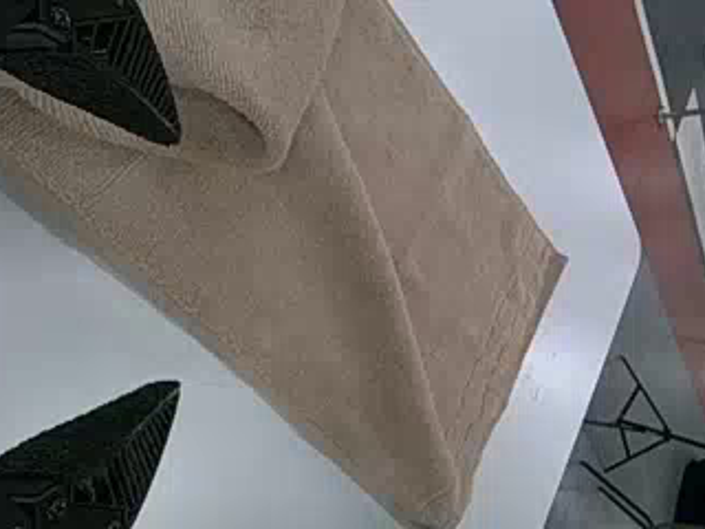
I'm trying to figure out how much farther back the surface at <631, 347> is than the surface at <340, 25>. Any idea? A rough figure will do. Reply in plain English. Along the optical axis, the surface at <631, 347> is offset behind the surface at <340, 25> by 2.62 metres.
Roughly how far is the surface at <168, 157> from the surface at <201, 258> in the actual scene? A rough figure will do. Reply in plain English. The real-world distance between the surface at <168, 157> and the surface at <201, 258> is approximately 0.06 metres.
Check: the surface at <84, 210> nearer than 0.42 metres to camera? yes
Estimate depth: the surface at <201, 258>. A rough figure will do. Reply in plain English. The camera is separated from the surface at <201, 258> by 0.27 metres.
The surface at <168, 157> is less than 0.5 metres from camera, true? yes
I need to know which of the surface at <695, 508> and the surface at <93, 186> is farther from the camera. Reply in plain English. In this photo, of the surface at <695, 508> and the surface at <93, 186>, the more distant one is the surface at <695, 508>.
